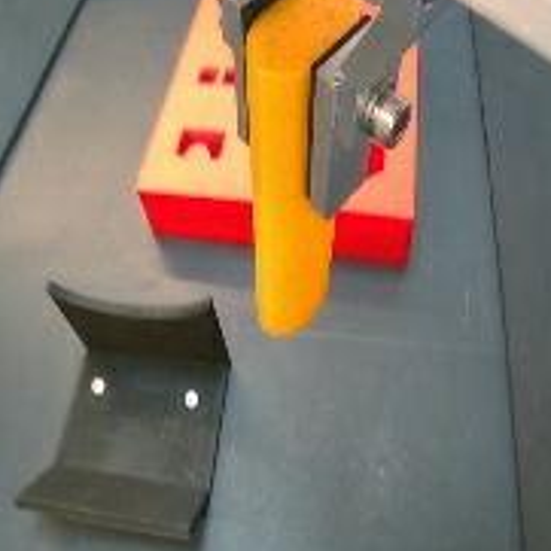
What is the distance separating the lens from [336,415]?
35.3cm

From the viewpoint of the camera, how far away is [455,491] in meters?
0.32

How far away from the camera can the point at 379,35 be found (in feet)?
0.34

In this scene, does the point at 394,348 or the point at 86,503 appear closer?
the point at 86,503

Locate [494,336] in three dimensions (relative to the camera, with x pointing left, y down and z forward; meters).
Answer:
(-0.168, 0.035, 0.365)

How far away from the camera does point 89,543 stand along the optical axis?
1.094 feet

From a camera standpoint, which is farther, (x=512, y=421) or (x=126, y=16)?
(x=126, y=16)

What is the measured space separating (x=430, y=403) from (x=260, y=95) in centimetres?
27.5

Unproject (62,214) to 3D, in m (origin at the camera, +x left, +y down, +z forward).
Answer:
(0.208, -0.045, 0.462)

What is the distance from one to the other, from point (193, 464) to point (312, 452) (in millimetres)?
85

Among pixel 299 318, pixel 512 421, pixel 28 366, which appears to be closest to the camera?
pixel 299 318

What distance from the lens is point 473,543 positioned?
309mm

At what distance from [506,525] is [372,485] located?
0.284 ft

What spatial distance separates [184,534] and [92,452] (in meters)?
0.10

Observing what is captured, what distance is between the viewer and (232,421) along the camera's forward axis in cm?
35.9

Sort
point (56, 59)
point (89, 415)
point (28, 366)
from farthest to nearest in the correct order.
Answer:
point (56, 59), point (28, 366), point (89, 415)

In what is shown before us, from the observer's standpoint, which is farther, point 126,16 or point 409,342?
point 126,16

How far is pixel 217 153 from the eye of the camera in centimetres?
42.7

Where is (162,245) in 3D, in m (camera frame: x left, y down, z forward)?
(0.103, -0.021, 0.434)

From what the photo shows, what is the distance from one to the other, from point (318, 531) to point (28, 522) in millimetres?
205

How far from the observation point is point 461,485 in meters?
0.32

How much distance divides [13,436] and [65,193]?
0.611 feet

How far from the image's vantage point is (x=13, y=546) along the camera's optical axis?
1.108 feet
